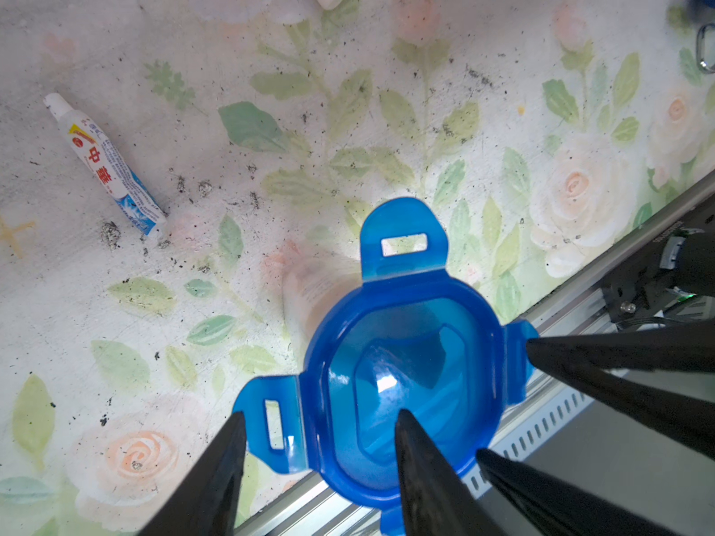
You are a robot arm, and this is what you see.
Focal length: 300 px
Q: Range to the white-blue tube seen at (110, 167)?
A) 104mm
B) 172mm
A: B)
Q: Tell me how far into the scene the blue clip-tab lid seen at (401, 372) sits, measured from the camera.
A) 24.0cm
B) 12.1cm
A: B)
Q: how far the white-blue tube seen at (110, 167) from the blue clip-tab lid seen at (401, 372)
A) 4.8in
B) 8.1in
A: B)
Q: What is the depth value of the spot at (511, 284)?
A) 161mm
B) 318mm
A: B)
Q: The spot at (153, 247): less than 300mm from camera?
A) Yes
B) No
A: A)
